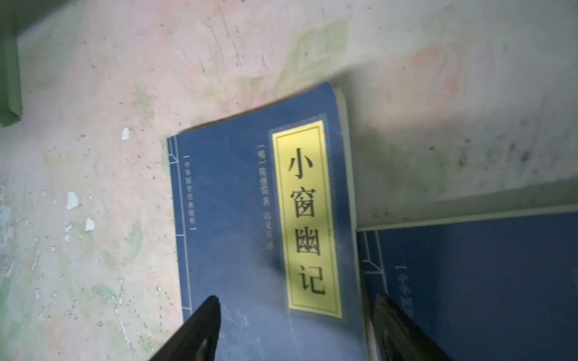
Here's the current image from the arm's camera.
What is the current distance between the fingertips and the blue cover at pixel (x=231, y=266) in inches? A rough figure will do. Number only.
2
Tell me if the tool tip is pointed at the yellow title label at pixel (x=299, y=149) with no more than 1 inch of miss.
no
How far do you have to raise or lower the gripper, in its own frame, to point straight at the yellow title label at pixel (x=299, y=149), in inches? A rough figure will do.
up: 2
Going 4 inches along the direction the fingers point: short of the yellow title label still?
no
